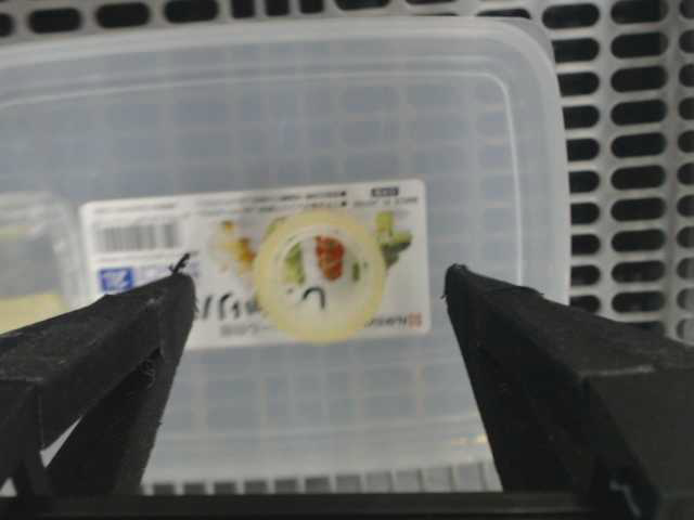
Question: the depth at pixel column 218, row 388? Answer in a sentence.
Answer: From where the picture was taken, pixel column 218, row 388 is about 24.0 cm away.

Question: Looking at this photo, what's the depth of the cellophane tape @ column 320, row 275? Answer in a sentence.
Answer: Judging by eye, the cellophane tape @ column 320, row 275 is 23.1 cm from the camera.

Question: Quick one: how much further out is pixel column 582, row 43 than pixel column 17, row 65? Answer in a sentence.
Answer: Along the viewing axis, pixel column 582, row 43 lies beyond pixel column 17, row 65 by 7.7 cm.

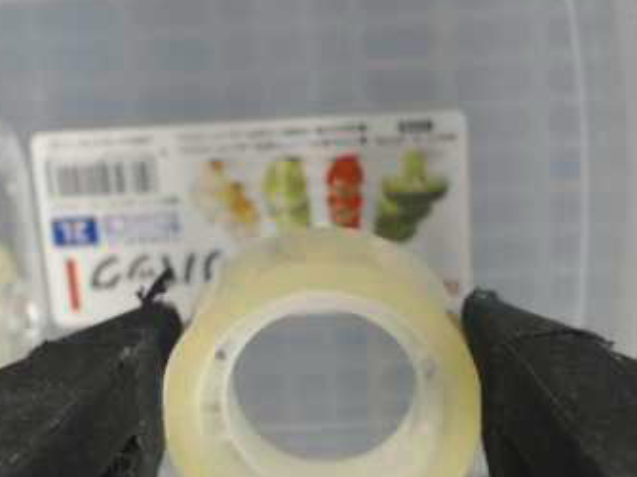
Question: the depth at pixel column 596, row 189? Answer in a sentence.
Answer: From where the picture was taken, pixel column 596, row 189 is about 31.9 cm away.

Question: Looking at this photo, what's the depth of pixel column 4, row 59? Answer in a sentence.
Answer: Judging by eye, pixel column 4, row 59 is 31.3 cm from the camera.

